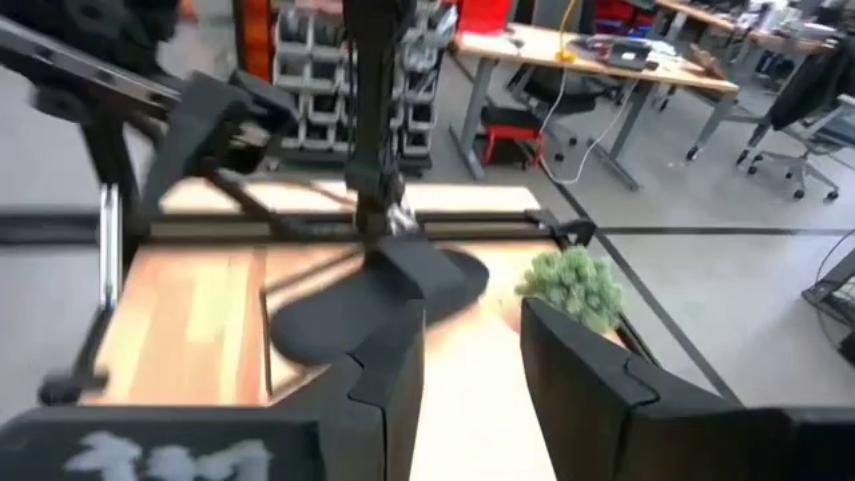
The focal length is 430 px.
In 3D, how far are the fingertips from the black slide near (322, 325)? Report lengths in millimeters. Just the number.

300

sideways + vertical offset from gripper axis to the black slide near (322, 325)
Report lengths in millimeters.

106 to the left, then 148 down

